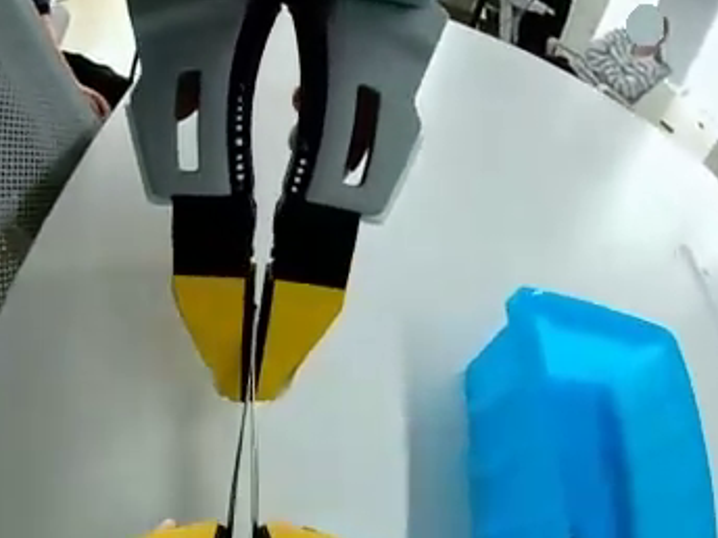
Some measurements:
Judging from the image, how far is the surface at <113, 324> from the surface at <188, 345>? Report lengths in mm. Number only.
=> 33
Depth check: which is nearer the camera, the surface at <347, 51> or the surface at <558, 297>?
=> surface at <347, 51>
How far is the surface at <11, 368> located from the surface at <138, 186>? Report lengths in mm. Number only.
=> 118
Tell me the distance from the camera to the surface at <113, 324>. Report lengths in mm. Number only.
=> 157
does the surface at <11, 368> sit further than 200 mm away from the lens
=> No
